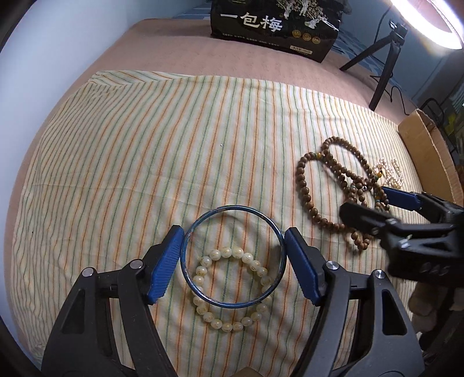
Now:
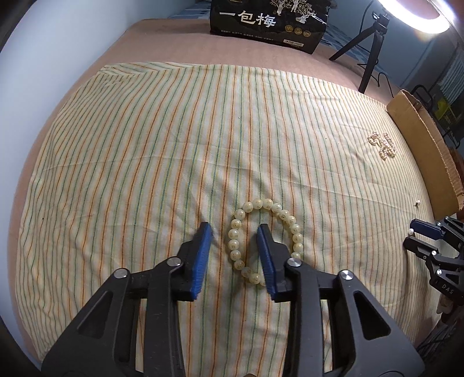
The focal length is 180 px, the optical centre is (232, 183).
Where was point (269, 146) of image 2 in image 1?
[251, 182]
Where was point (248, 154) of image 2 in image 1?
[224, 192]
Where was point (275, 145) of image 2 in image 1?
[258, 181]
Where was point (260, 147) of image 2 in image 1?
[240, 184]
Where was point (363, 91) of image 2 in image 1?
[374, 108]
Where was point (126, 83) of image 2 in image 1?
[112, 96]
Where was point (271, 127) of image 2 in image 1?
[258, 158]
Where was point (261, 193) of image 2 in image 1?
[233, 240]
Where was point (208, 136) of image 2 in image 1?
[182, 169]
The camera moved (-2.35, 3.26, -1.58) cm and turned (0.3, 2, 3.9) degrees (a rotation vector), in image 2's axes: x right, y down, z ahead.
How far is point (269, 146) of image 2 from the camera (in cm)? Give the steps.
Match in image 1: (251, 182)
Lens distortion: small
With the camera's turn undone = (251, 182) rotated by (-0.3, -2, -3.9) degrees = (245, 182)
Shift in y = 182 − 146 = 36 px
Pixels from centre = 182 − 183 = -1 px
Depth = (focal length × move down − pixels from centre × move ahead) ÷ shift = (180 × 3.26 − (-1) × (-1.58)) ÷ 36 = (586.8 − 1.58) ÷ 36 = 585.22 ÷ 36 = 16.3 cm
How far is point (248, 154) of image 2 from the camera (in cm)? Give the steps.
Match in image 1: (224, 192)
Lens distortion: small
With the camera's turn undone = (224, 192) rotated by (-0.3, -2, -3.9) degrees = (218, 194)
Shift in y = 194 − 154 = 40 px
Pixels from centre = 194 − 183 = 11 px
Depth = (focal length × move down − pixels from centre × move ahead) ÷ shift = (180 × 3.26 − 11 × (-1.58)) ÷ 40 = (586.8 − (-17.38)) ÷ 40 = 604.18 ÷ 40 = 15.1 cm
